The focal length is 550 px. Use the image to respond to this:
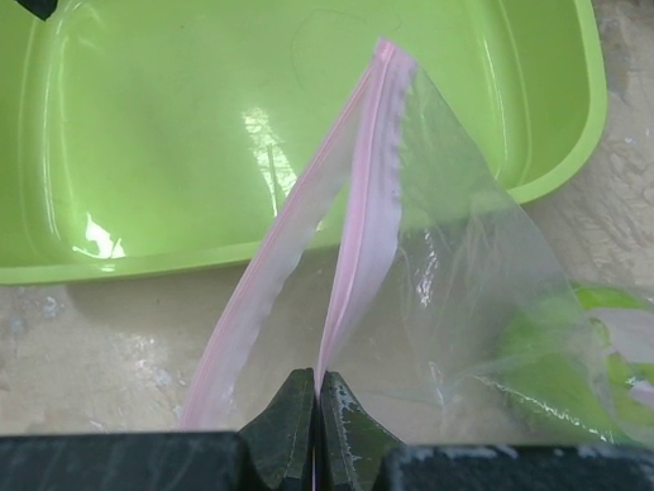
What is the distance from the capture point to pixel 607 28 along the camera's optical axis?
0.361m

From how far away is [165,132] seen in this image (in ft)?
1.194

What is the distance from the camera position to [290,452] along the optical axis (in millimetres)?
83

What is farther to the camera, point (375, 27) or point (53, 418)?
point (375, 27)

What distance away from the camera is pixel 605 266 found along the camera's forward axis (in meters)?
0.314

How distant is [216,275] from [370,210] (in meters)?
0.213

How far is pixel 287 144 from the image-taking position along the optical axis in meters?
0.352

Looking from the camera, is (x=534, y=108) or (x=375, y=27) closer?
(x=534, y=108)

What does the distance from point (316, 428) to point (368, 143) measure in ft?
0.263

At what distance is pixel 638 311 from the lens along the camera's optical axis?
23.6 centimetres

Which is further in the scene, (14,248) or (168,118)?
(168,118)

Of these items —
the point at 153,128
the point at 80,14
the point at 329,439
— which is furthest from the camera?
the point at 80,14

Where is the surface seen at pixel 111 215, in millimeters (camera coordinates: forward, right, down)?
(349, -137, -19)

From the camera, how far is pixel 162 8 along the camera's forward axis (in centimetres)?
39.6

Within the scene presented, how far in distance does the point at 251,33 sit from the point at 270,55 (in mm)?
24

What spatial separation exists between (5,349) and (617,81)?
1.370 ft

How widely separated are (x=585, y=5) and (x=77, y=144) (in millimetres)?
316

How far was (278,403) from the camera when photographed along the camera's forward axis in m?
0.110

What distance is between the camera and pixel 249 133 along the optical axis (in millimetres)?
357

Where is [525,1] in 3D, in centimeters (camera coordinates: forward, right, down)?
(32.6, 11.9, -14.5)

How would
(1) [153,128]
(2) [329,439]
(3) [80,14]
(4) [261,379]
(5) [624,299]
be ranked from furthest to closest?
(3) [80,14] > (1) [153,128] > (4) [261,379] > (5) [624,299] > (2) [329,439]

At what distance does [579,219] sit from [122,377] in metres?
0.285

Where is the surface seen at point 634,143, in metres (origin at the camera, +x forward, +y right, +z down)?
(0.335, 0.189, -0.063)
